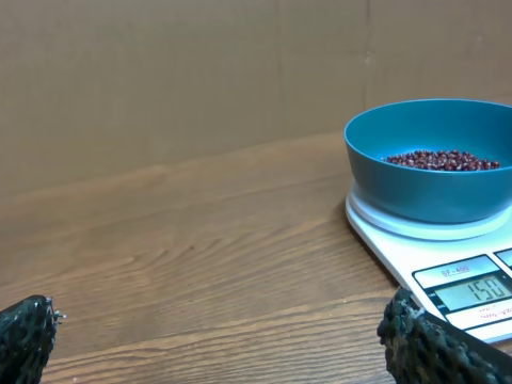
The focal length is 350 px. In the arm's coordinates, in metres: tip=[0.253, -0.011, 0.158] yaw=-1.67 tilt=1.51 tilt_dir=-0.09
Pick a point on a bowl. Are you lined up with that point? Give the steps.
Bowl: at (493, 129)
Where the gripper would land if it went straight down: below the image
Error right in the image: about 0.263 m
Error up in the image: about 0.267 m
Image right, in the arm's axes = (cos(yaw), sin(yaw)) = (cos(-1.67), sin(-1.67)) = (-0.099, -0.995)
Image up, in the arm's axes = (-sin(yaw), cos(yaw)) = (0.995, -0.099)
Move = error right * image right + error up * image up = 0.263 * (-0.099, -0.995) + 0.267 * (0.995, -0.099) = (0.240, -0.288) m
Target = tip + move = (0.253, -0.011) + (0.240, -0.288) = (0.493, -0.299) m
Length of the move = sqrt(0.240^2 + (-0.288)^2) = 0.375 m
Lined up (within 0.02 m)? 0.375 >= 0.02, so no
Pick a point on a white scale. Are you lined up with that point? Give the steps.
White scale: at (479, 270)
Where the gripper would land if it went straight down: below the image
Error right in the image: about 0.187 m
Error up in the image: about 0.144 m
Image right, in the arm's axes = (cos(yaw), sin(yaw)) = (cos(-1.67), sin(-1.67)) = (-0.099, -0.995)
Image up, in the arm's axes = (-sin(yaw), cos(yaw)) = (0.995, -0.099)
Move = error right * image right + error up * image up = 0.187 * (-0.099, -0.995) + 0.144 * (0.995, -0.099) = (0.125, -0.200) m
Target = tip + move = (0.253, -0.011) + (0.125, -0.200) = (0.378, -0.211) m
Length of the move = sqrt(0.125^2 + (-0.200)^2) = 0.236 m
Lined up (within 0.02 m)? 0.236 >= 0.02, so no
